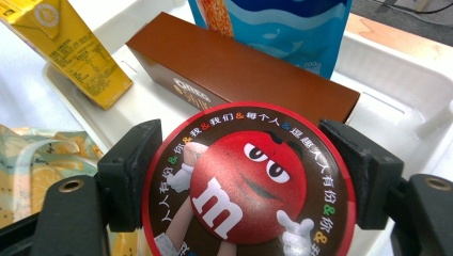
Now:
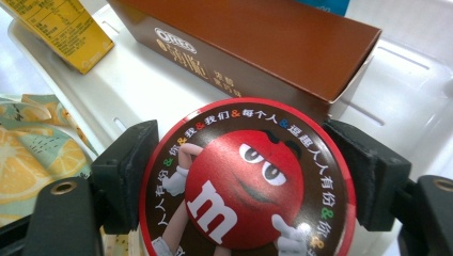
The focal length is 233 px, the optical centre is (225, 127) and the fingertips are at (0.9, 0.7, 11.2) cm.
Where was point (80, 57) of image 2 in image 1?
[105, 96]
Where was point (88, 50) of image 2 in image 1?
[111, 90]
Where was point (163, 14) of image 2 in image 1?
[182, 70]
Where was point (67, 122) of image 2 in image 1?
[96, 156]
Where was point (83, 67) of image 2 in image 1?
[106, 104]
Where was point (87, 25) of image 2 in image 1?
[112, 70]
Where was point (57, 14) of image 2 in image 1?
[89, 64]
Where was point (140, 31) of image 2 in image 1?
[155, 72]
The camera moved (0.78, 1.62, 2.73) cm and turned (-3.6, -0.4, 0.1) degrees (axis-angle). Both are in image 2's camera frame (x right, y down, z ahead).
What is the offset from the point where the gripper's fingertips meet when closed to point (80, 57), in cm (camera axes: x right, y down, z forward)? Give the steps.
In image 1: (105, 96)
Lens distortion: small
Without the rotation = (105, 96) rotated by (3.6, 0.4, -0.1) degrees = (106, 81)
Disparity in x = 106 − 80 = 26 px
Pixels from centre = 106 − 225 = -119 px
Depth = (focal length × move right − pixels from centre × move ahead) / disparity = (233 × 0.78 − (-119) × 2.73) / 26 = (181.74 − (-324.87)) / 26 = 506.61 / 26 = 19.5 cm
Right of the camera ≈ -12.3 cm
Down from the camera ≈ -6.0 cm
Offset = (right, down, depth) − fingertips = (-12.3, -6.0, 19.5) − (0.9, 0.7, 11.2) = (-13.2, -6.7, 8.3) cm
Would closing now pinch that exact spot? no
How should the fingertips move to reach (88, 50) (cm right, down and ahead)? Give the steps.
In image 1: (111, 90)
Lens distortion: small
Without the rotation = (111, 90) rotated by (3.6, 0.4, -0.1) degrees = (112, 75)
Disparity in y = 75 − 50 = 25 px
Pixels from centre = 75 − 127 = -52 px
Depth = (focal length × move down − pixels from centre × move ahead) / disparity = (233 × 1.62 − (-52) × 2.73) / 25 = (377.46 − (-141.96)) / 25 = 519.42 / 25 = 20.8 cm
Right of the camera ≈ -12.4 cm
Down from the camera ≈ -7.0 cm
Offset = (right, down, depth) − fingertips = (-12.4, -7.0, 20.8) − (0.9, 0.7, 11.2) = (-13.3, -7.7, 9.6) cm
Would closing now pinch that exact spot? no
